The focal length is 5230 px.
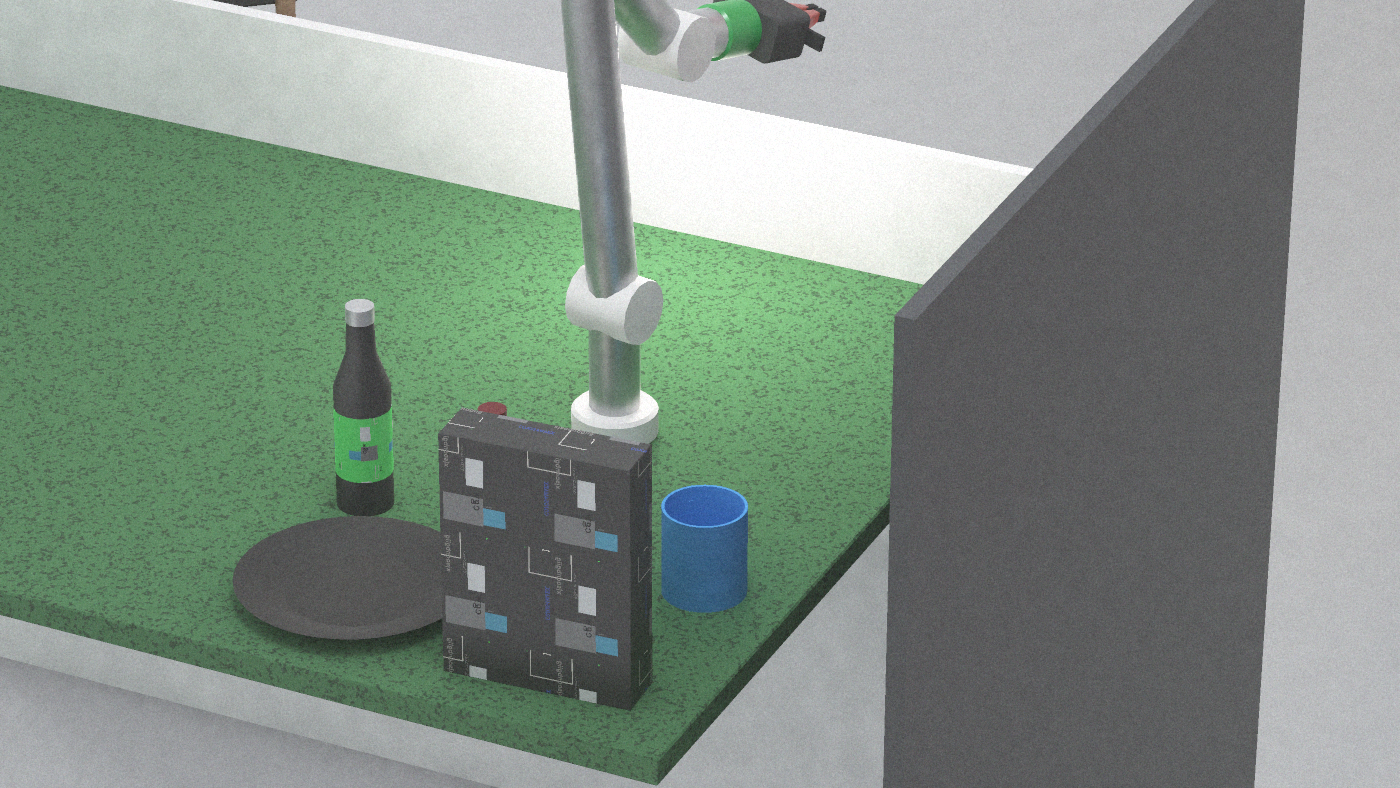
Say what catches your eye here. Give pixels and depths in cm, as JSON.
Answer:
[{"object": "bottle", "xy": [363, 420], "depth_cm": 536.4}, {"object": "plate", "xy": [344, 578], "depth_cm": 529.9}]

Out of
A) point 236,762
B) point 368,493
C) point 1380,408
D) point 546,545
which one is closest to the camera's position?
point 546,545

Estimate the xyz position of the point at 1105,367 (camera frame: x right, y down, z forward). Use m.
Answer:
(0.401, -0.026, 5.177)

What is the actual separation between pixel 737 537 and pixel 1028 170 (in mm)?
748

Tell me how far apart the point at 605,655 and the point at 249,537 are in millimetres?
497

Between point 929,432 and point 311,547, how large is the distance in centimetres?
86.0

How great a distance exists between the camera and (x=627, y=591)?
5022 mm

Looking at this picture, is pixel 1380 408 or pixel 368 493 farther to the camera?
pixel 1380 408

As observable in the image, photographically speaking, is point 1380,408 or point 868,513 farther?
point 1380,408

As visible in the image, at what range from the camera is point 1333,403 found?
7367 millimetres

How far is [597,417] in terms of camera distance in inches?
217.91

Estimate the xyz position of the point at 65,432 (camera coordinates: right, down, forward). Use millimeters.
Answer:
(-676, 41, 5574)

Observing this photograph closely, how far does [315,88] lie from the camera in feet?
20.124

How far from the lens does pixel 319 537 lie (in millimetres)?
5353

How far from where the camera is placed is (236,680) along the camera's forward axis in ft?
21.635

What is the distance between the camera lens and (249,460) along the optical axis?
5.522 metres

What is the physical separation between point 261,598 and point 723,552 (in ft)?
1.530

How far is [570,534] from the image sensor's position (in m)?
5.017
